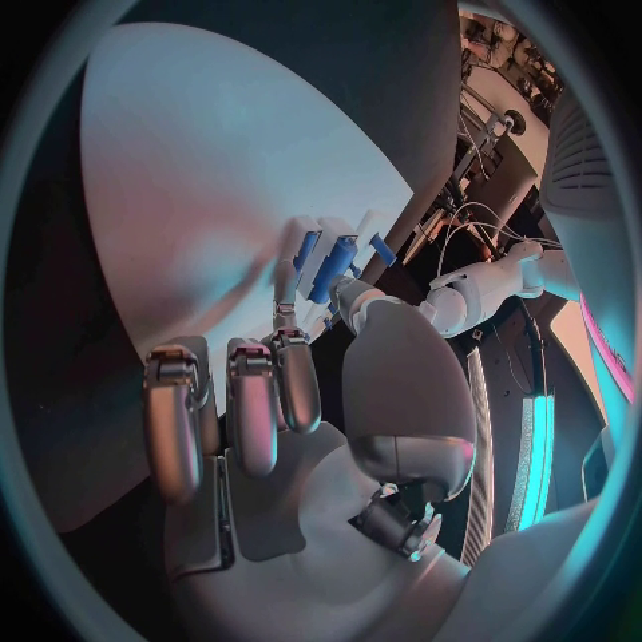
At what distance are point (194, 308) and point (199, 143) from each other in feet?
0.250

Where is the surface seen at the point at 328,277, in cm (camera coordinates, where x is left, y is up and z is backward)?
(-1.1, 3.1, -15.9)

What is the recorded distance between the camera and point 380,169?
14.4cm

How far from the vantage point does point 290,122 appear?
2.51 inches

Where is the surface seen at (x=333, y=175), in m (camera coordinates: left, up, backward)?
(-0.012, 0.081, -0.111)

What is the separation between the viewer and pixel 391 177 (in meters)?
0.169

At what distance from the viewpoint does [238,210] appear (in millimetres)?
79

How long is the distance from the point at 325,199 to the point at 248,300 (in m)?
0.087

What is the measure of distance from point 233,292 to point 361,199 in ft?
0.452

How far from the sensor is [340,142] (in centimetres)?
9.2

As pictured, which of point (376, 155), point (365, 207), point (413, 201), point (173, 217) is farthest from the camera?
point (413, 201)

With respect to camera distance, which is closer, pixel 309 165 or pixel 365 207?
pixel 309 165

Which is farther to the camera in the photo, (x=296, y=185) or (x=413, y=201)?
(x=413, y=201)

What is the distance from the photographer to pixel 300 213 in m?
0.115

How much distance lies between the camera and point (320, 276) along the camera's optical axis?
0.524ft

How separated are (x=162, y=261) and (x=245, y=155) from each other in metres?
0.053

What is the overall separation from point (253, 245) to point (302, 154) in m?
0.052

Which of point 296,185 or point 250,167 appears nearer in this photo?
point 250,167

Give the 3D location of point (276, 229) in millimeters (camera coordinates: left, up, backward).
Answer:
(26, 47, -108)

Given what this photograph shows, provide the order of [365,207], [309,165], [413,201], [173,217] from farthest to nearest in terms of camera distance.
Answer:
[413,201]
[365,207]
[309,165]
[173,217]

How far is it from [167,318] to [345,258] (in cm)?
13.5

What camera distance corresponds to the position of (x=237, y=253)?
3.83 inches

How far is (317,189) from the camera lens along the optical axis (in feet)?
0.359
